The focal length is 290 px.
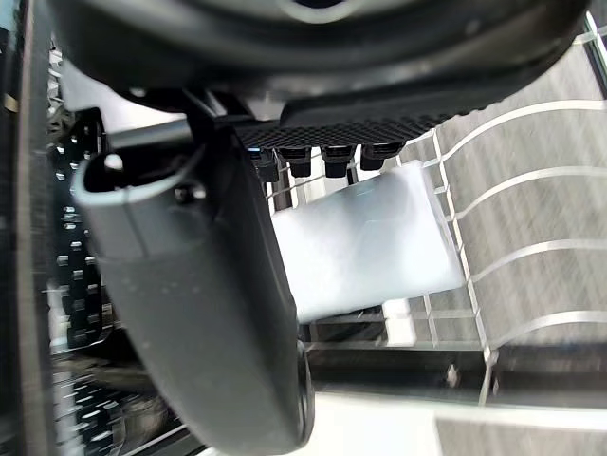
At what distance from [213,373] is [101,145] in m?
0.18

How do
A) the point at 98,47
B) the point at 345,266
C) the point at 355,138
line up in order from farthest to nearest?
1. the point at 345,266
2. the point at 355,138
3. the point at 98,47

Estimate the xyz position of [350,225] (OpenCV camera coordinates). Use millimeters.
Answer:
(22, -3, 157)

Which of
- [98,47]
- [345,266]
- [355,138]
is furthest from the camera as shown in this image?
[345,266]

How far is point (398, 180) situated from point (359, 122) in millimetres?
84

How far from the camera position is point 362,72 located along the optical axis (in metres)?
0.05

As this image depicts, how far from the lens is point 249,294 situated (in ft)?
0.18

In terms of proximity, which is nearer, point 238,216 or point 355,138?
point 238,216

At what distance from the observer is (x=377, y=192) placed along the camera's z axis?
0.15 m

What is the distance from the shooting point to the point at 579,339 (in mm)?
161

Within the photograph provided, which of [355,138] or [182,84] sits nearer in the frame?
[182,84]

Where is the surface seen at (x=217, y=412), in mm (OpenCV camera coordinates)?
(-22, 42, 66)

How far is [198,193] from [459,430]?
186mm

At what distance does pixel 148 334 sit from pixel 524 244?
8.54 inches

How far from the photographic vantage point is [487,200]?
0.675 feet

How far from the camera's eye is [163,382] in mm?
62

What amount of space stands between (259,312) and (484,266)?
0.19 m

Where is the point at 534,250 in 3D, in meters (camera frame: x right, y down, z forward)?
(0.144, 0.012, 0.184)

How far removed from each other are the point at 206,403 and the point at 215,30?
7.2 centimetres

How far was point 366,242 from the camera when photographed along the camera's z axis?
0.15 m

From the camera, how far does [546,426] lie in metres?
0.14

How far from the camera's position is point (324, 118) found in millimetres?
60

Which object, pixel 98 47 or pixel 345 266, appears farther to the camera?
pixel 345 266
